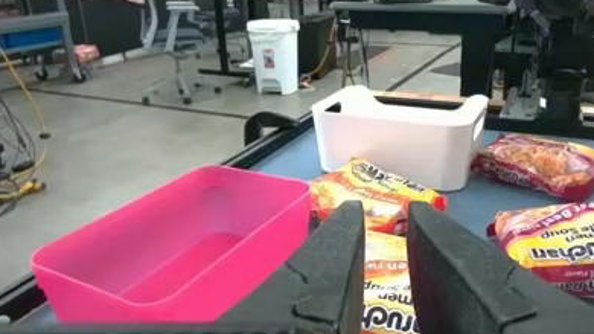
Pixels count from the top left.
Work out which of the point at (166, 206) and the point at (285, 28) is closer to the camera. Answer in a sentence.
Between the point at (166, 206) and the point at (285, 28), the lens is nearest to the point at (166, 206).
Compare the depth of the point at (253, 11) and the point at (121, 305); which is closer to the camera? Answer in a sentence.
Looking at the point at (253, 11) and the point at (121, 305), the camera sits closer to the point at (121, 305).
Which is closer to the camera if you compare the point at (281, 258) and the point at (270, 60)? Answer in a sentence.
Comparing the point at (281, 258) and the point at (270, 60), the smaller distance from the camera belongs to the point at (281, 258).
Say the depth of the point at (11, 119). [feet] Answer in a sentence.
Seen from the camera, the point at (11, 119) lies at a depth of 11.6 feet.
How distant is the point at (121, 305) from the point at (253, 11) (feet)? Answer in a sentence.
In the real scene, the point at (253, 11) and the point at (121, 305) are separated by 14.7 feet, point to point.
